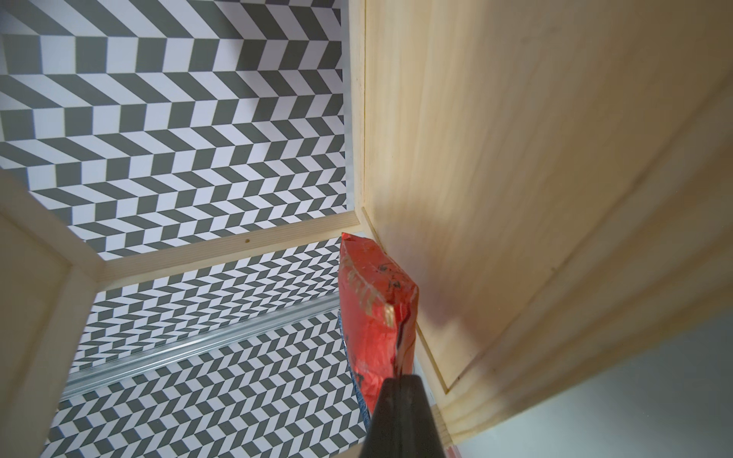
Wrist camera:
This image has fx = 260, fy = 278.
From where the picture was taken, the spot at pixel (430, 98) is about 9 centimeters away.
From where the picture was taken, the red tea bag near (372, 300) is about 9 centimeters away.
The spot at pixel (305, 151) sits 34 centimeters from the camera.
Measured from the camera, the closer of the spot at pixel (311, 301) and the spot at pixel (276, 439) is the spot at pixel (276, 439).
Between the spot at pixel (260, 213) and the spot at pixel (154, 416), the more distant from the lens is the spot at pixel (154, 416).
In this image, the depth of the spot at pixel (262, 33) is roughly 24 centimeters.
